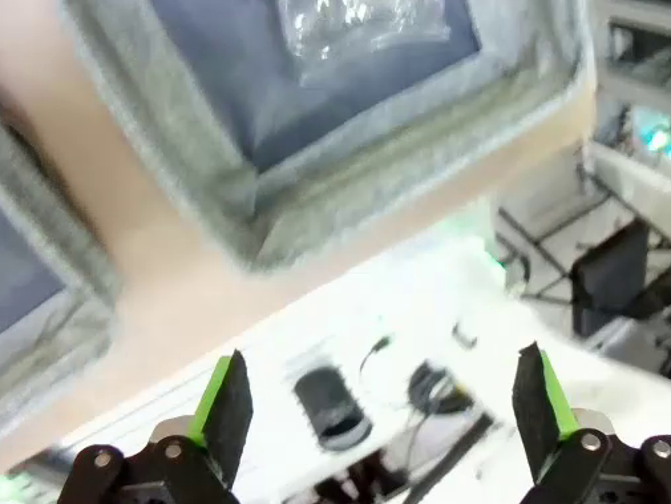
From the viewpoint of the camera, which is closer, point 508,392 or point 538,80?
point 538,80

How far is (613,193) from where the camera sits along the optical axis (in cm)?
170.3

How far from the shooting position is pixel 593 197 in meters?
1.822

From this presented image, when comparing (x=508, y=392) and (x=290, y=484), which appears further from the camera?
(x=290, y=484)

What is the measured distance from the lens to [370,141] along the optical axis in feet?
1.130

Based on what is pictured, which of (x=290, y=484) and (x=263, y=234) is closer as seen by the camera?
(x=263, y=234)

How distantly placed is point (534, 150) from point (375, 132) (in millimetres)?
184

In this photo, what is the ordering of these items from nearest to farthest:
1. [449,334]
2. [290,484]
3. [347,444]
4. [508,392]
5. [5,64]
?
[5,64], [508,392], [449,334], [347,444], [290,484]

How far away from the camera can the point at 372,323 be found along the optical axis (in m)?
0.649

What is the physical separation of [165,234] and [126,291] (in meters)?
0.057

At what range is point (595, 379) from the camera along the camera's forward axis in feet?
1.249

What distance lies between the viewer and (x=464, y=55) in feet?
1.118

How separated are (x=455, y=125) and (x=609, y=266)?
56.87 inches

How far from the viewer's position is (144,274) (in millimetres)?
342

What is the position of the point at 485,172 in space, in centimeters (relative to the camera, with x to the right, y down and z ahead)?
(13.6, -7.2, 41.9)

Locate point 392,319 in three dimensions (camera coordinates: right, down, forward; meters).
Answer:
(0.072, 0.086, 0.603)

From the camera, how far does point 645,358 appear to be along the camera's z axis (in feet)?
7.113

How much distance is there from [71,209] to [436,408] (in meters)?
0.708

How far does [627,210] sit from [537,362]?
189.9 centimetres

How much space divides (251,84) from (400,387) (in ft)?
1.984

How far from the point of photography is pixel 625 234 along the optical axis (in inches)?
58.36

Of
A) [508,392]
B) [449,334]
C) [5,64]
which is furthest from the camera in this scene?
[449,334]

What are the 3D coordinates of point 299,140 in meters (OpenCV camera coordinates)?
(-0.025, -0.077, 0.327)
